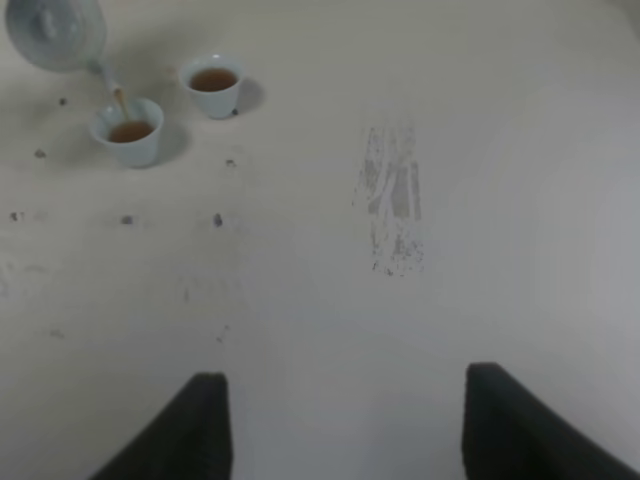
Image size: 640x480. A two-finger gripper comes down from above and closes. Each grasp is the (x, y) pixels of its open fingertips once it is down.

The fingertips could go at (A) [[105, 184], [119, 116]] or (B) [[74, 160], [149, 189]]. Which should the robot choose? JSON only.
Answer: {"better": "A", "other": "slips"}

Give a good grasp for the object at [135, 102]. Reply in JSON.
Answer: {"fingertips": [[87, 160], [182, 136]]}

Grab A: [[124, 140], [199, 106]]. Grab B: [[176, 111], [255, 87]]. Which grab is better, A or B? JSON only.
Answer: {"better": "B", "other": "finger_hits_object"}

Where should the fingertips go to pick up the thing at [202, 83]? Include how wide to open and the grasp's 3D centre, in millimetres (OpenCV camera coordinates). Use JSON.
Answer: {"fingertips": [[172, 105], [260, 93]], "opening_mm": 78, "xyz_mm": [-91, -130, 545]}

